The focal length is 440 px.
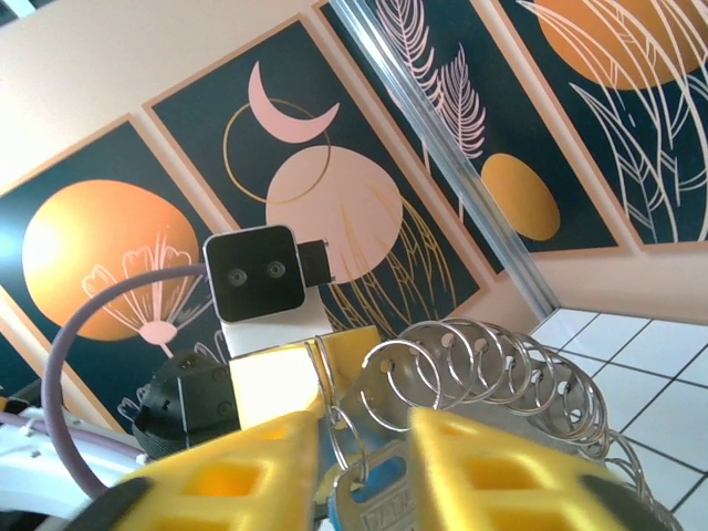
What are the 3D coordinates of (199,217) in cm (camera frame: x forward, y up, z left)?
(74.3, 9.0, 26.2)

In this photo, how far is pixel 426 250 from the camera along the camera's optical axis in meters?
0.84

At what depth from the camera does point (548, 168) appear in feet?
2.17

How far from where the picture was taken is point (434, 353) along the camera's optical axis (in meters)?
0.11

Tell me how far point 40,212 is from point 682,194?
2.944ft

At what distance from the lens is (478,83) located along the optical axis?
0.67 meters

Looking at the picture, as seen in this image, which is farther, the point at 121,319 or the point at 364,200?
the point at 364,200

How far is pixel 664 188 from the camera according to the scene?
0.52 m

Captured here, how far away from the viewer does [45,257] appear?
27.00 inches

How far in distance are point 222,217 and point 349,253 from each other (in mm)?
231

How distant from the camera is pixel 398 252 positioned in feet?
2.72

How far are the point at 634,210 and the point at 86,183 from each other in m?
0.82

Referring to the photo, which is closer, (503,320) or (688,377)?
(688,377)

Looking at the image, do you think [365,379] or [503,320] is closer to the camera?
[365,379]

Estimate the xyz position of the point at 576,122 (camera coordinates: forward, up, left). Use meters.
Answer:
(0.566, 0.193, -0.291)

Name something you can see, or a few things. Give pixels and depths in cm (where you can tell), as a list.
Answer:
- purple cable (83,313)
- white-tiled desk (652,387): 52.7 cm
- silver key (373,502): 10.7 cm
- keyring (498,370)

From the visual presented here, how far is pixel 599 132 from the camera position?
0.55 meters

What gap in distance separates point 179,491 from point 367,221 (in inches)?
30.10
